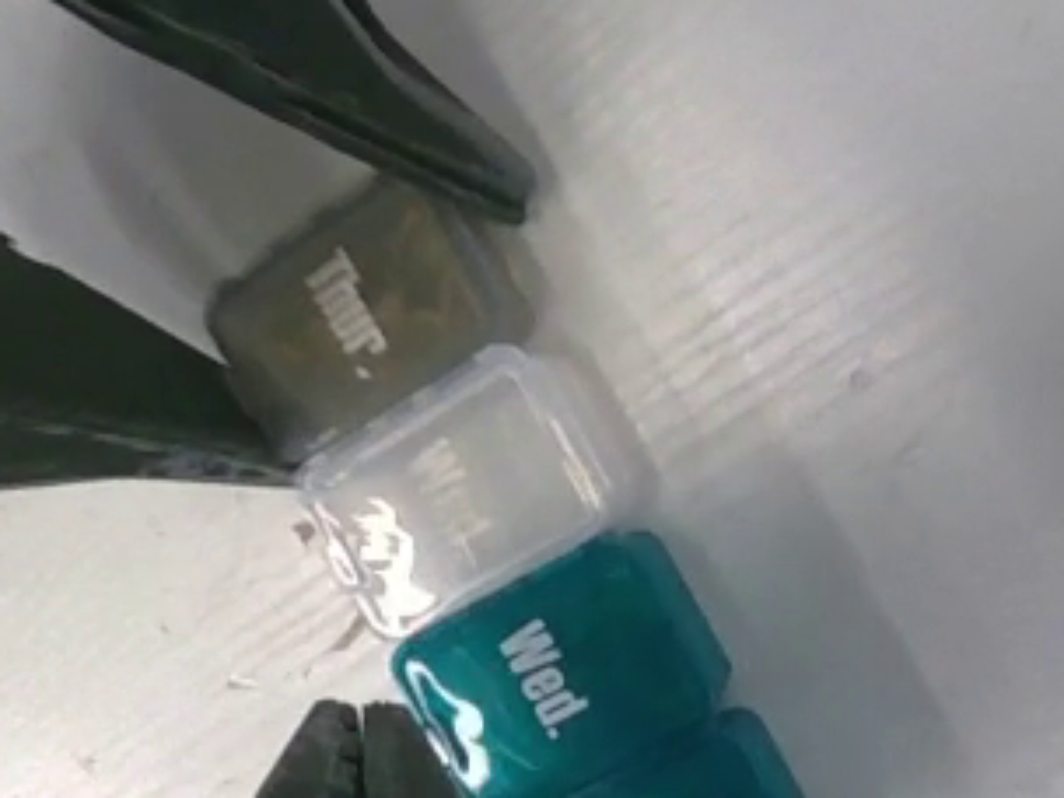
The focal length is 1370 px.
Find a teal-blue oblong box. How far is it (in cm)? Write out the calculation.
Position in the image: (593, 663)
Opposite edges: (515, 584), (616, 768)
Apparent size = √((616 - 515)² + (768 - 584)²) = 210 px
Physical size ≈ 2.8 cm
Distance = focal length × physical size / apparent size = 1370 × 2.8 / 210 = 18.3 cm
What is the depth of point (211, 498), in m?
0.225
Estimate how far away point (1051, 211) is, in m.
0.174
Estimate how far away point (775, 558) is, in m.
0.193
